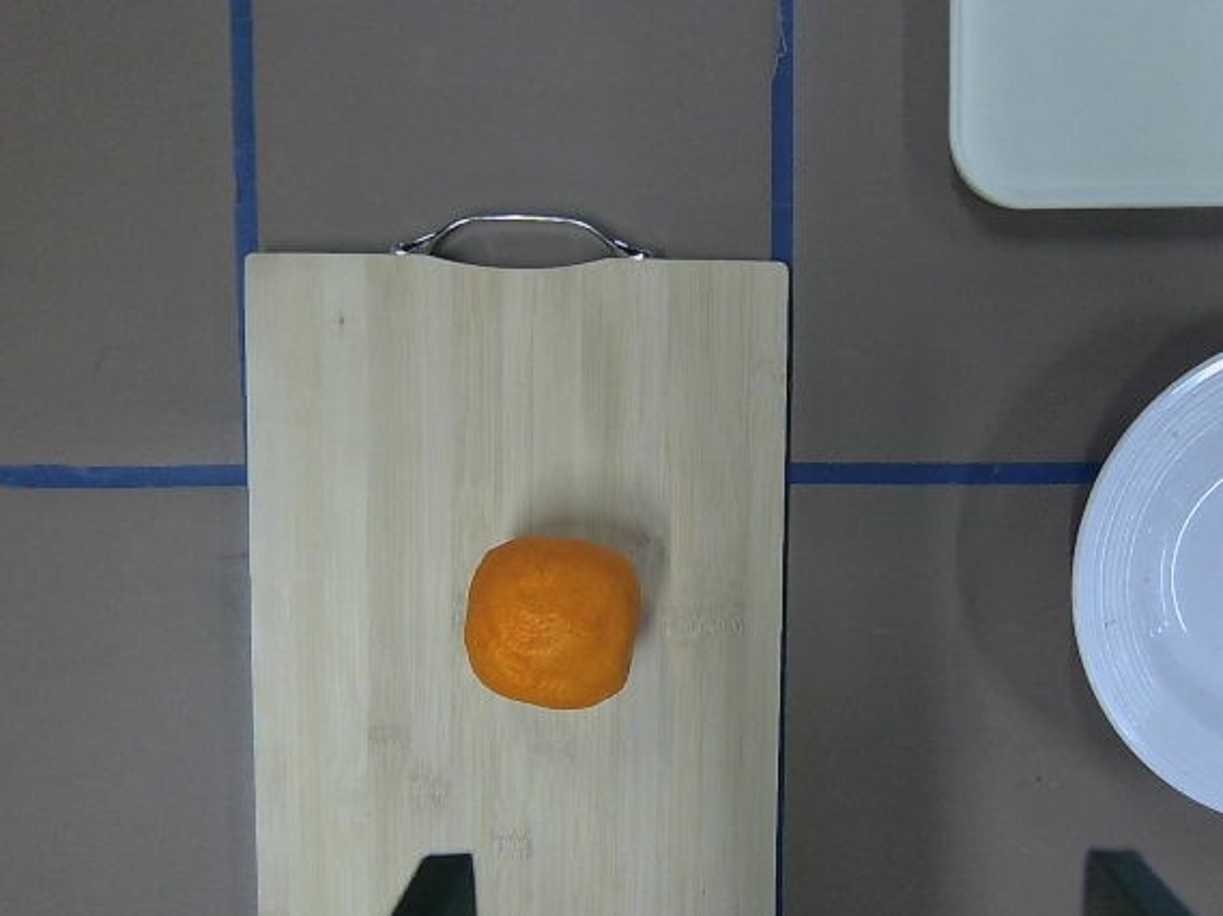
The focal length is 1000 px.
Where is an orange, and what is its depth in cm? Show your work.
Position in the image: (551, 618)
Endpoints: (466, 610), (634, 634)
Span in the image = √((634 - 466)² + (634 - 610)²) = 170 px
Real span ≈ 6.8 cm
Distance from the camera = focal length × real span / span in the image = 1000 × 6.8 / 170 = 40.0 cm
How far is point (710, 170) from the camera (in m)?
0.449
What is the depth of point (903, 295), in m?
0.454
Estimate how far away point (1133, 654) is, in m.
0.444
